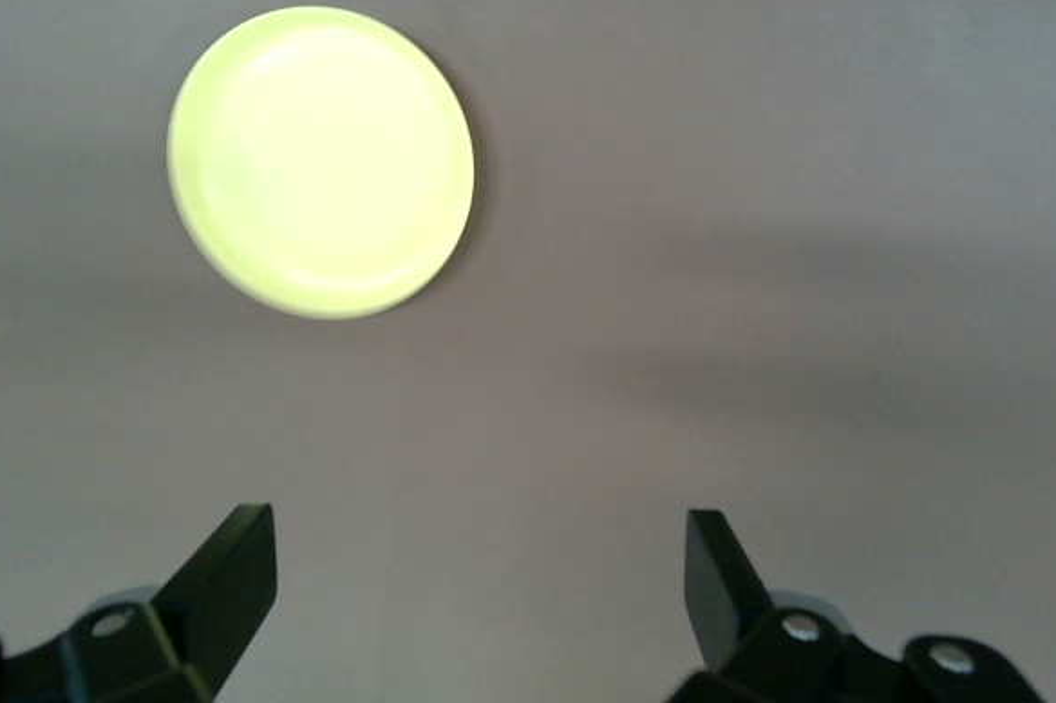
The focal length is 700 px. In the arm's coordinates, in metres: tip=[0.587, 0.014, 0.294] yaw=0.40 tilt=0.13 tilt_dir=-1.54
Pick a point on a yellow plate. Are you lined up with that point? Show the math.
Yellow plate: at (322, 152)
Spot straight below the gripper: (533, 260)
Offset right in the picture ≈ -0.130 m
Offset up in the picture ≈ 0.069 m
Picture right, in the arm's axes = (cos(yaw), sin(yaw)) = (cos(0.40), sin(0.40)) = (0.921, 0.389)
Picture up, in the arm's axes = (-sin(yaw), cos(yaw)) = (-0.389, 0.921)
Move = offset right · picture right + offset up · picture up = -0.130 · (0.921, 0.389) + 0.069 · (-0.389, 0.921) = (-0.147, 0.013) m
Target = tip + move = (0.587, 0.014) + (-0.147, 0.013) = (0.440, 0.027) m
Distance to move = √((-0.147)² + 0.013²) = 0.148 m
Lined up (within 0.02 m)? 0.148 ≥ 0.02, so no
